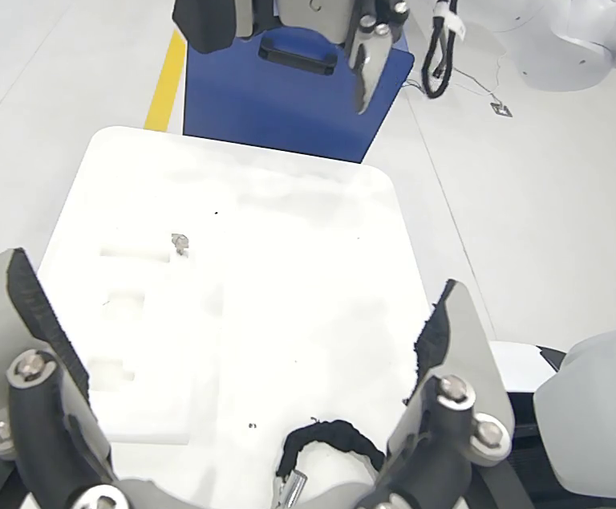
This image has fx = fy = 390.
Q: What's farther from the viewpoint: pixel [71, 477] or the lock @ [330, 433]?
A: the lock @ [330, 433]
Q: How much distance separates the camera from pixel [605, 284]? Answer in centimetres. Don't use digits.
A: one hundred eighty-nine centimetres
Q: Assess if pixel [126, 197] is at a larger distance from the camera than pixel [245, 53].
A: no
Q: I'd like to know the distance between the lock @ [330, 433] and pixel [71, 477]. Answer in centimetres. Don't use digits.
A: forty-four centimetres
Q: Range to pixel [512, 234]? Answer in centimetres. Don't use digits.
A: one hundred ninety centimetres
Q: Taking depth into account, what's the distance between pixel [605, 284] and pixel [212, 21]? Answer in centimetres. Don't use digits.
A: two hundred eighteen centimetres
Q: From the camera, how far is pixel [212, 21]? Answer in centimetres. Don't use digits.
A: twenty-six centimetres
